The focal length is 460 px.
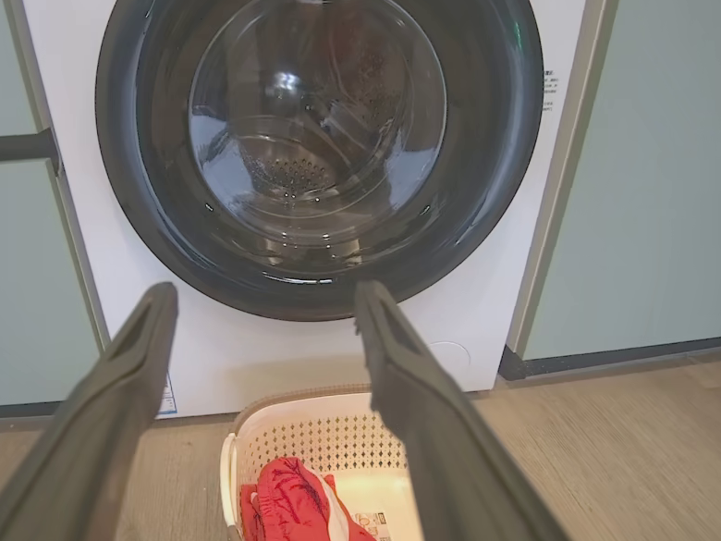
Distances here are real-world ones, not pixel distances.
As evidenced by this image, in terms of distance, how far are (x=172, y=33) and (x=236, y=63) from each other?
75 mm

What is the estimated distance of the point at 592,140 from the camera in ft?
1.996

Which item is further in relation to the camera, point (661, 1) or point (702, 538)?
point (702, 538)

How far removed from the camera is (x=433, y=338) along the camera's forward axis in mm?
718

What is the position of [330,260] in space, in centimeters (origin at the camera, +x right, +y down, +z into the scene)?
(-3.9, -1.4, 58.2)

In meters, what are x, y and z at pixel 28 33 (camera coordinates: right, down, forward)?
(-0.330, -0.238, 0.390)

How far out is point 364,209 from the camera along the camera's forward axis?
1.913 feet

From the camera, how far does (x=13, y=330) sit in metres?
0.558

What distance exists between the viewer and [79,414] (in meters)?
0.068

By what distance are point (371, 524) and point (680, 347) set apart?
628mm

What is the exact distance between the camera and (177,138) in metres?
0.484

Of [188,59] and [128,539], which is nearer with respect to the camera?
[188,59]

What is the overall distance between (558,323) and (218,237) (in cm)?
53.9

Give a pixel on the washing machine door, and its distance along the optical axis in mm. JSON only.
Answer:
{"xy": [319, 112], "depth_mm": 516}

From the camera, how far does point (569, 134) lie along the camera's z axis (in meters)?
0.599

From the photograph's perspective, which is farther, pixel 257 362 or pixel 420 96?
pixel 257 362

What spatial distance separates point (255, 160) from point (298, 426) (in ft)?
1.162

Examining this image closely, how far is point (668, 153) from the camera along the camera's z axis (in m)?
0.649
